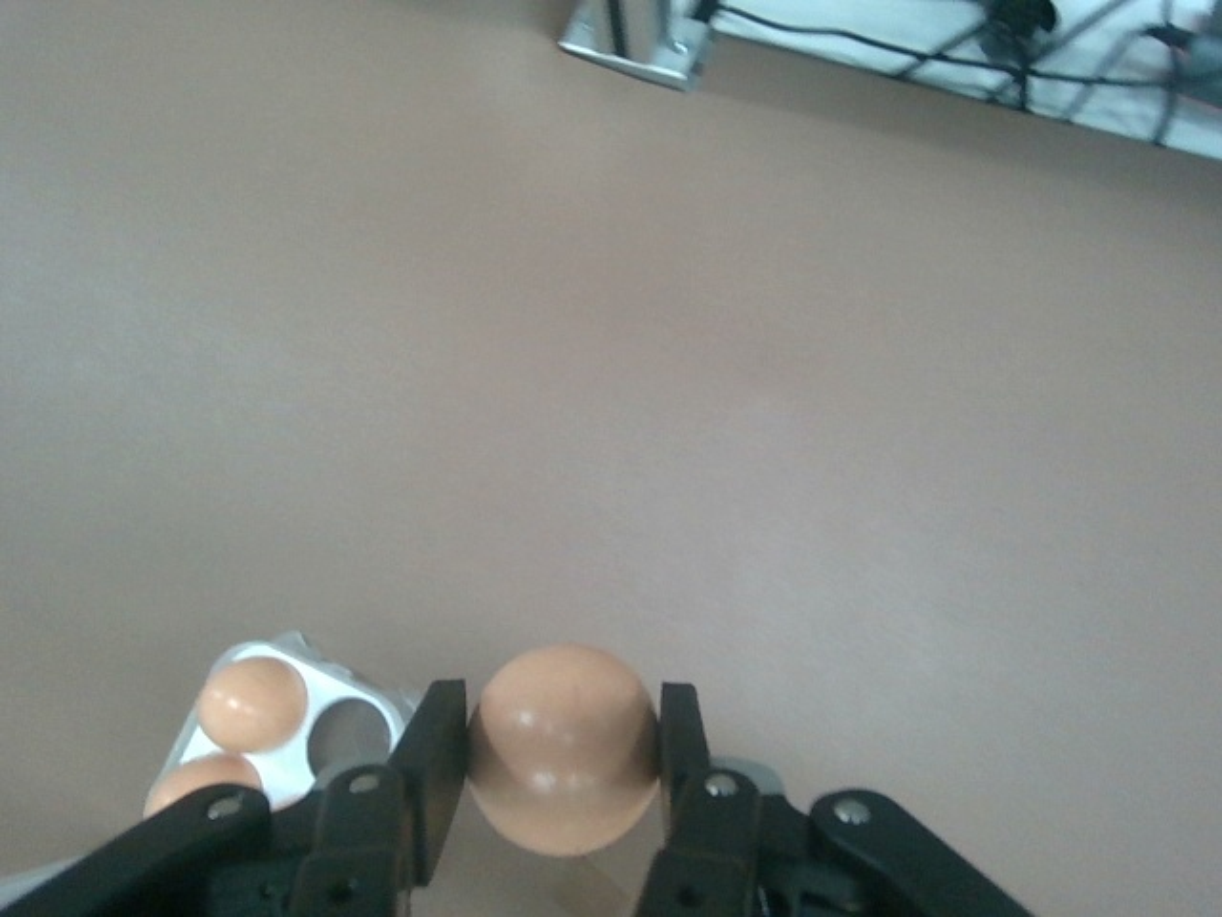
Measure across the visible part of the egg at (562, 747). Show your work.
True size: about 4.2 cm
Endpoints: (562, 644), (562, 854)
Size in pixels = 854 - 644 = 210 px
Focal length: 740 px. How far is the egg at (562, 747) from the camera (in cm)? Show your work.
Distance = focal length * true size / size in pixels = 740 * 4.2 / 210 = 14.8 cm
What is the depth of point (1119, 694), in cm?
32.8
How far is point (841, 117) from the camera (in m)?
0.420
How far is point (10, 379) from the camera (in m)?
0.437
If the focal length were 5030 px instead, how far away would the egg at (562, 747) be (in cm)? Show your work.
Distance = focal length * true size / size in pixels = 5030 * 4.2 / 210 = 100.6 cm
